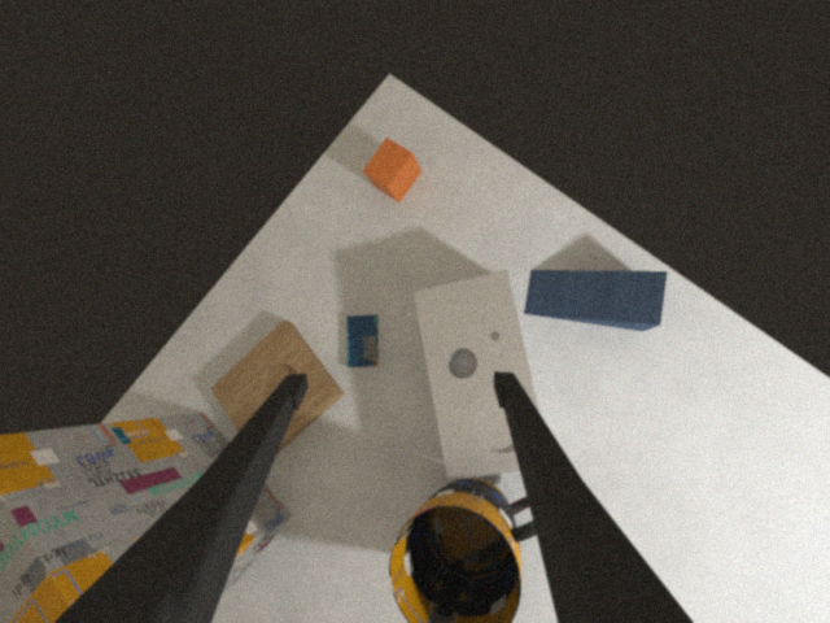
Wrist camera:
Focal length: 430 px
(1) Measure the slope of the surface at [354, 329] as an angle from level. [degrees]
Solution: approximately 1 deg
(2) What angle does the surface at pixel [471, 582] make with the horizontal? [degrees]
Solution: approximately 85 deg
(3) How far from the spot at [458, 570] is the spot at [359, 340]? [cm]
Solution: approximately 24cm
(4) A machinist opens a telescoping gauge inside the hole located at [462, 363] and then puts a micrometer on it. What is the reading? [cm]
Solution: approximately 3cm
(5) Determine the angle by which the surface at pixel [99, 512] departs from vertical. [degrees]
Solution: approximately 0 deg
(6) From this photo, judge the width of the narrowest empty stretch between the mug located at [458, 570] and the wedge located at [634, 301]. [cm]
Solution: approximately 16cm
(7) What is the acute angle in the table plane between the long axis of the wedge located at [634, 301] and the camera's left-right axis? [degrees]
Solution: approximately 11 deg
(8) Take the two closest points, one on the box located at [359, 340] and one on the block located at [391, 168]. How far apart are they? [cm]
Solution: approximately 13cm
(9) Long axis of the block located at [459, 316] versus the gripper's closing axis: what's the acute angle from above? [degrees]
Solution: approximately 80 deg
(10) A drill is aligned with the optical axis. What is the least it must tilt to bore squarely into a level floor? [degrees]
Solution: approximately 16 deg
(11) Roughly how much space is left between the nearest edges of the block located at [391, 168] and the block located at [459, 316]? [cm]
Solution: approximately 12cm
